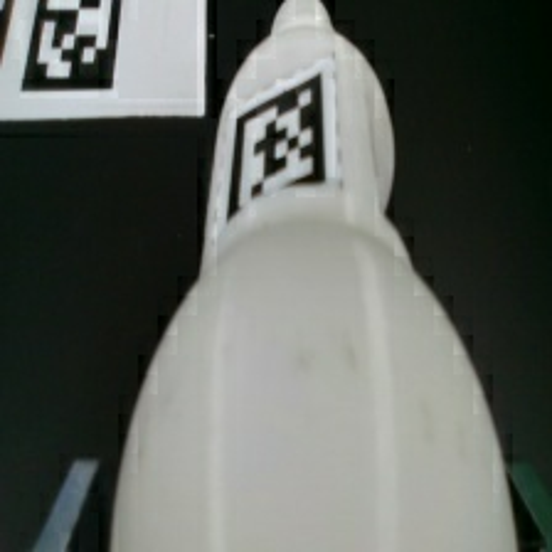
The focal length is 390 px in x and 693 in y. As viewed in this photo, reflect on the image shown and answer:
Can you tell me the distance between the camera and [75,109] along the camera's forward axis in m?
0.206

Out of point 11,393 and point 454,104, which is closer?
point 11,393

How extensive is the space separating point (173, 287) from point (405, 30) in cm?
16.2

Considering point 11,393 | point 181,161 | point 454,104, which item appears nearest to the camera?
point 11,393

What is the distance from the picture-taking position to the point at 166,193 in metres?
0.195

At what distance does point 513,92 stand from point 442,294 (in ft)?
0.315

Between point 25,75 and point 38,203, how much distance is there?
0.163 ft

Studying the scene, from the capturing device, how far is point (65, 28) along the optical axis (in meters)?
0.221

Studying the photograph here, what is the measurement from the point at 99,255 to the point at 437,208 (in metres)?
0.167

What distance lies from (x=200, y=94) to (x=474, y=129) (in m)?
0.152

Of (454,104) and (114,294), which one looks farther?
(454,104)

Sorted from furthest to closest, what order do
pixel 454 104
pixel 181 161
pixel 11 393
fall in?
pixel 454 104, pixel 181 161, pixel 11 393

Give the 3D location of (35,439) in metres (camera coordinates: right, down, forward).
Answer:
(-0.099, 0.039, 0.159)

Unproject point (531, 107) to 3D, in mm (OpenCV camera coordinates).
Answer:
(145, -53, 225)

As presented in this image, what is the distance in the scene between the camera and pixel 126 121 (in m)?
0.206

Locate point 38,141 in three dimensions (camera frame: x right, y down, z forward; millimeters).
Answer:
(-124, -38, 201)

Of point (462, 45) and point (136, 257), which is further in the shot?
point (462, 45)

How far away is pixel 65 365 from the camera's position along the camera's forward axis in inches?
6.61

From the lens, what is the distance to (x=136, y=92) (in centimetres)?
21.2

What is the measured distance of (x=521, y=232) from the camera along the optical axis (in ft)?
0.656

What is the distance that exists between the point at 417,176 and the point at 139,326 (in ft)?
0.478

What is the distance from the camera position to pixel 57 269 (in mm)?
181

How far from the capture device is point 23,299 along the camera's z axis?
17.6cm
